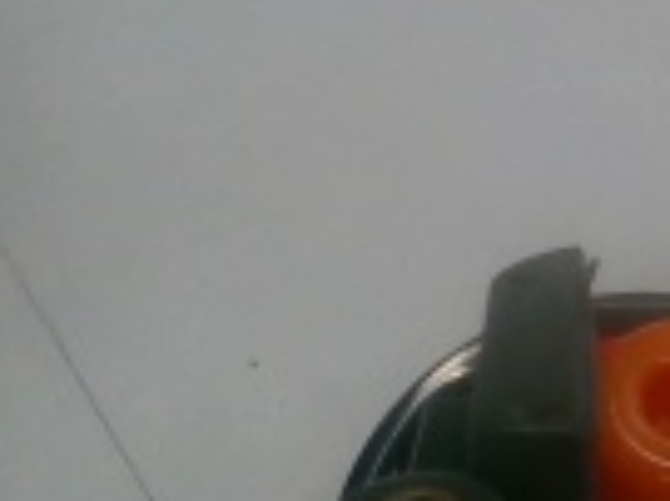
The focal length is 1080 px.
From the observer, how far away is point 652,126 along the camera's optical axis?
17.0 centimetres

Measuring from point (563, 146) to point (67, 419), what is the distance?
0.09 metres

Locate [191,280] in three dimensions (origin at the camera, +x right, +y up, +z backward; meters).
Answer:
(-0.021, -0.005, -0.178)

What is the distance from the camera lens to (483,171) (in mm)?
175

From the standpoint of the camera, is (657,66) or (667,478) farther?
(657,66)

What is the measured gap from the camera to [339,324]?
16.4 cm

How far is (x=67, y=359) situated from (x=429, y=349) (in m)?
0.06

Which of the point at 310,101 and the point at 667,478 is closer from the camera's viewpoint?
the point at 667,478

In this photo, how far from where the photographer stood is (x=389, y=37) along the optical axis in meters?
0.20

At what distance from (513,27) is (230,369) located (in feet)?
0.27

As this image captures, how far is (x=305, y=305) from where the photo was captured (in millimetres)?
168

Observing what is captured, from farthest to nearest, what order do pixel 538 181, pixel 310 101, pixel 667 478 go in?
pixel 310 101 > pixel 538 181 > pixel 667 478

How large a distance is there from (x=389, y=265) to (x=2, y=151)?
8.2 cm

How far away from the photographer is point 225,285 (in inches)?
6.89

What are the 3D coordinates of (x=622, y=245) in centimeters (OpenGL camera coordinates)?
(4.3, 0.1, -15.7)

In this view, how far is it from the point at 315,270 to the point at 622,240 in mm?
48

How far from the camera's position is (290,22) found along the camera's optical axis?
0.21 meters

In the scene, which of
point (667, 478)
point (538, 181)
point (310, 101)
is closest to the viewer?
point (667, 478)

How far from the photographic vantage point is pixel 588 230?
0.16 metres

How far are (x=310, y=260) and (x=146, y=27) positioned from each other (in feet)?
0.25

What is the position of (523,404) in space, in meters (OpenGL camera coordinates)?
(0.013, -0.011, -0.074)

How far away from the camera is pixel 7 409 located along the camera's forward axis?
0.565ft
